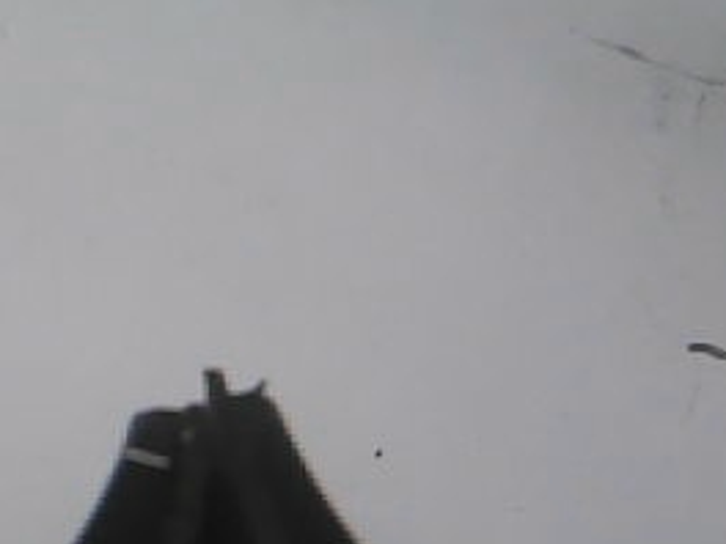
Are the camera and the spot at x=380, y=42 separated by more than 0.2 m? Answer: Yes.
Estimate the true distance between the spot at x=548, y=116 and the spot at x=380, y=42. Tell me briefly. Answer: Just about 0.048 m.
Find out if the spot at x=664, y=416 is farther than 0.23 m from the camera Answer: Yes.
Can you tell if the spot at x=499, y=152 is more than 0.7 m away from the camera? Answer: No.
